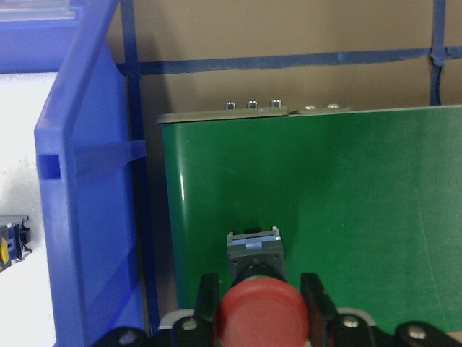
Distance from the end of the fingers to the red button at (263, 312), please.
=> Something like 2.5 cm.
